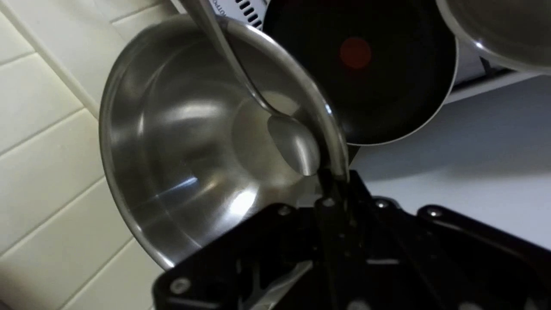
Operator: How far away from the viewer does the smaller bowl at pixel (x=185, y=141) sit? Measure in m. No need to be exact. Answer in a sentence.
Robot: It's roughly 0.25 metres from the lens.
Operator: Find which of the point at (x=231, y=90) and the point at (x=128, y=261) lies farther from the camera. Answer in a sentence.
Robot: The point at (x=128, y=261) sits farther back.
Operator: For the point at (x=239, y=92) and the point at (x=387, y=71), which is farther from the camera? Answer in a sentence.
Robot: The farther one is the point at (x=387, y=71).
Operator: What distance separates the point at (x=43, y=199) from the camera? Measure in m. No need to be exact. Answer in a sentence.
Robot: Its depth is about 0.36 metres.
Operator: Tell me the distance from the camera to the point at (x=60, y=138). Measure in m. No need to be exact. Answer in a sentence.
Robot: The point at (x=60, y=138) sits about 0.38 metres away.
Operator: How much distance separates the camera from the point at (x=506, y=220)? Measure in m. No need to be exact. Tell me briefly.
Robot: 0.42 metres from the camera.
